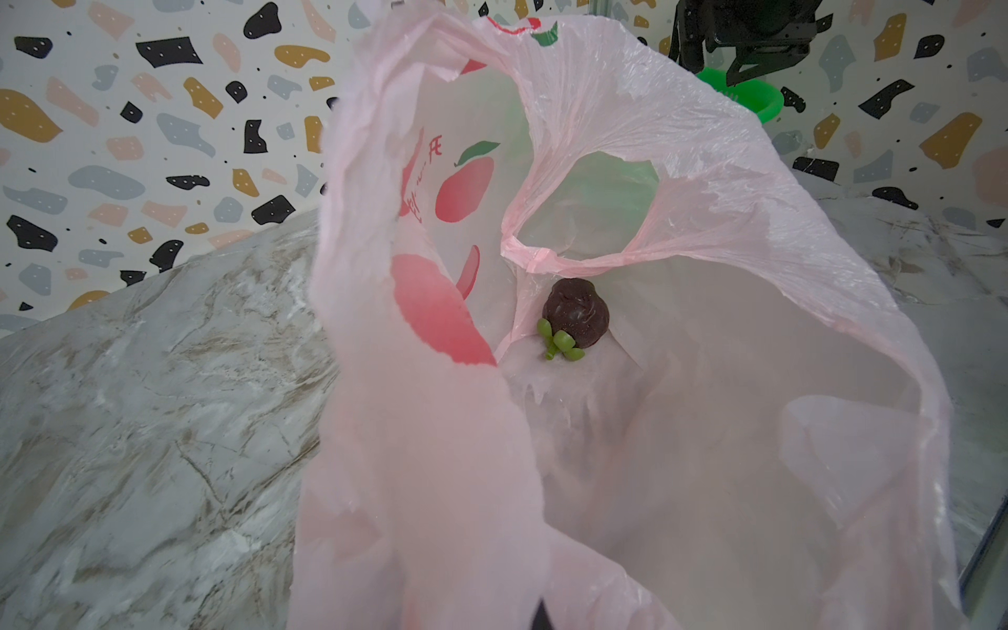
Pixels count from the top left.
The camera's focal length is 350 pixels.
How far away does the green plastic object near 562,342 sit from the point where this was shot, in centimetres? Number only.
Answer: 31.8
